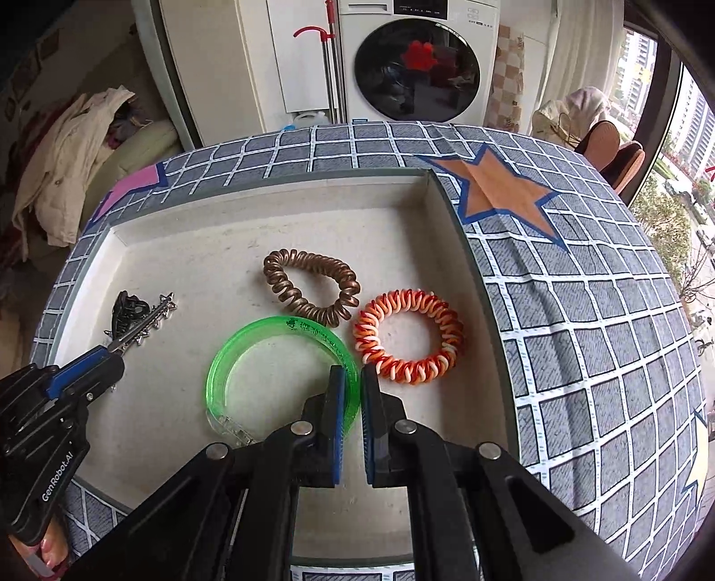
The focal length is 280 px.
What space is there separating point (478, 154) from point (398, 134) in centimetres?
9.4

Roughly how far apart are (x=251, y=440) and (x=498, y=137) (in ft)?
1.315

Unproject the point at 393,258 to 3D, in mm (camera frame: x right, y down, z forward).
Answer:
(28, -30, 173)

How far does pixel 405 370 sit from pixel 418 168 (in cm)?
13.5

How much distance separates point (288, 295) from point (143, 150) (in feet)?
3.059

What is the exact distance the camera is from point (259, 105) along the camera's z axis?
27.79 inches

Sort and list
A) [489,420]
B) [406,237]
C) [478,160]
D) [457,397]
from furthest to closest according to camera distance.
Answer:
[478,160] > [406,237] > [457,397] > [489,420]

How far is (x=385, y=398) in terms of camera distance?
9.5 centimetres

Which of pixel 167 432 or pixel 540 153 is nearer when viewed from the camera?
pixel 167 432

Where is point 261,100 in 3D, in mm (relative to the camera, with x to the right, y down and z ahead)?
(-300, -692, 705)

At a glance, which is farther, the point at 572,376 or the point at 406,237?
the point at 406,237

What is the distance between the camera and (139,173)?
30.2cm

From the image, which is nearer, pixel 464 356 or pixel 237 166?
pixel 464 356

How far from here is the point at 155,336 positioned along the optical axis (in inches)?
5.98

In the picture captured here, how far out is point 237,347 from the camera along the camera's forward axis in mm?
138

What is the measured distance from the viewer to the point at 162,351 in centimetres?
14.6

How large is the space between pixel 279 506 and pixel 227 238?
191 mm

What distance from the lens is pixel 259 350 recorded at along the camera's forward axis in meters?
0.144

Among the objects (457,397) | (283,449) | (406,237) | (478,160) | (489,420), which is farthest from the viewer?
(478,160)

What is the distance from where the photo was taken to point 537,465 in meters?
0.102

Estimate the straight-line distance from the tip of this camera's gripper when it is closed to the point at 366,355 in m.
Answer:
0.014

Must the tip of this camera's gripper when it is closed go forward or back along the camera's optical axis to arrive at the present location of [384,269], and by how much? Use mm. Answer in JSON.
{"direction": "forward", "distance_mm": 40}

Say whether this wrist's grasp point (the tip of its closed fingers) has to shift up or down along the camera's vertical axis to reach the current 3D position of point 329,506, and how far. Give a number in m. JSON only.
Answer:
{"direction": "down", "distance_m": 0.057}

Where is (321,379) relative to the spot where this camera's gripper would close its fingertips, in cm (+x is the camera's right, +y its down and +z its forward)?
(-1.6, 0.1, 0.6)

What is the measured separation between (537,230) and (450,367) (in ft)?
0.509

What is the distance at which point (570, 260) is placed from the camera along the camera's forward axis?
16.8cm

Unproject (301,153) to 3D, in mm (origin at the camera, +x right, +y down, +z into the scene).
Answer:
(-52, -161, 258)
